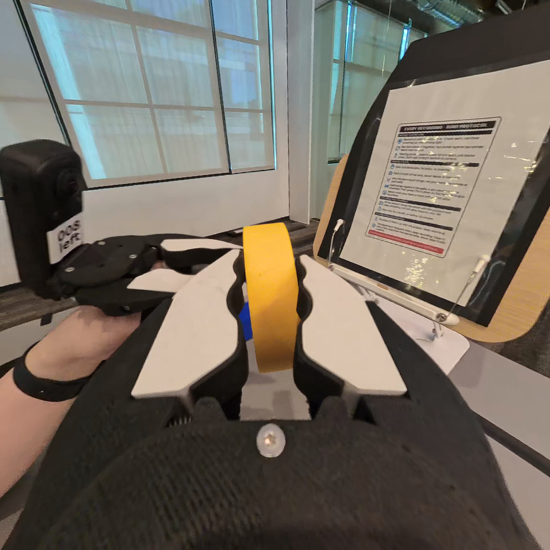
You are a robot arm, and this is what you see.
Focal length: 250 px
1. Which one is less deep in the scene, the yellow masking tape roll located at (270, 295) or the surface at (183, 526)?
the surface at (183, 526)
2. What distance separates the surface at (45, 378) from the camera? Roughly is fine.
approximately 22 cm
3. Compute the depth of the surface at (358, 520) in camera coordinates. Roughly is fine.
approximately 4 cm
4. What's the range from the camera to the surface at (330, 328)? Roughly is fine.
approximately 8 cm
5. Which lies at a shorter distance from the camera: the surface at (36, 421) or the surface at (158, 413)?
the surface at (158, 413)
6. Can you tell how far the surface at (206, 260) is from the camera? Roughly is fine.
approximately 23 cm
